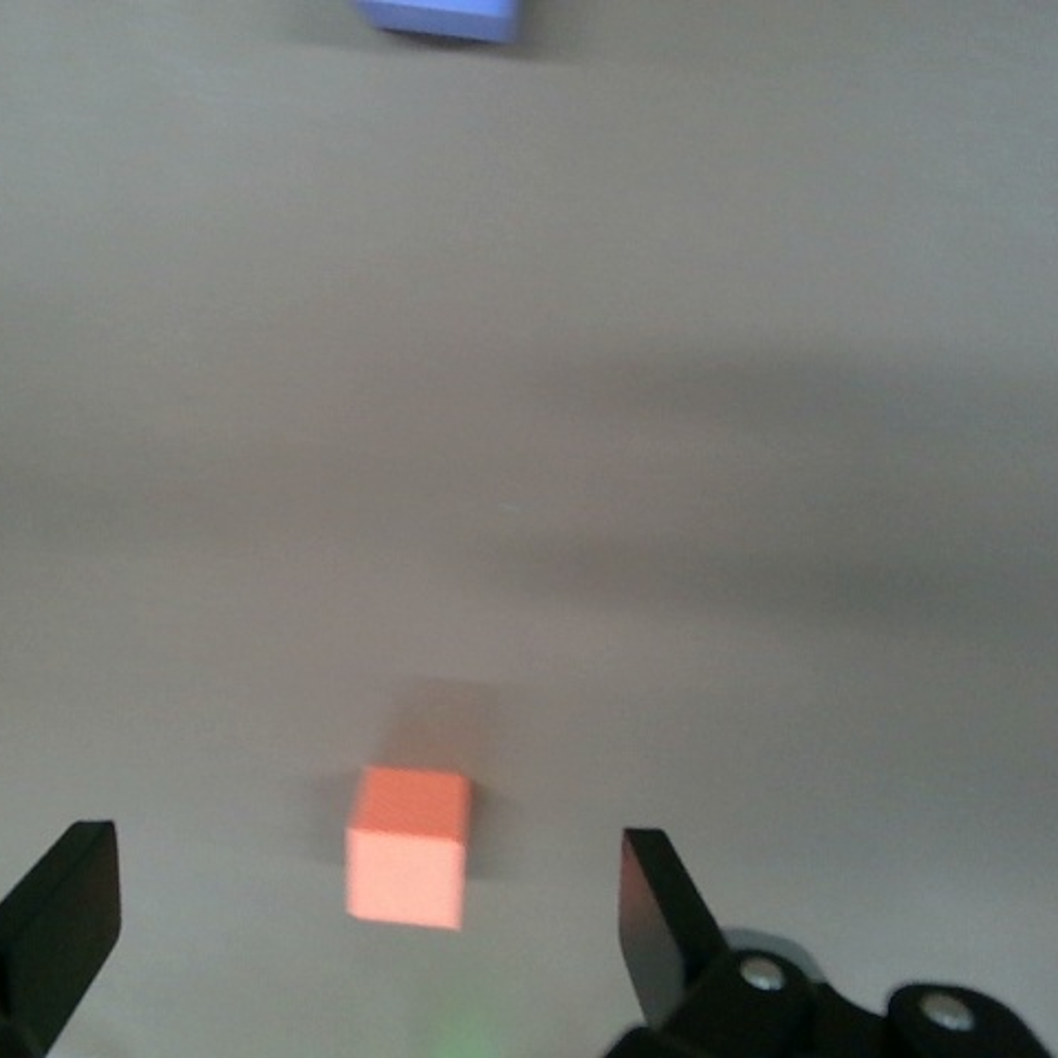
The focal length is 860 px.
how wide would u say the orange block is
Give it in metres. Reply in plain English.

Somewhere near 0.067 meters.

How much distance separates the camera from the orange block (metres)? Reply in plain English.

0.474 meters, roughly.

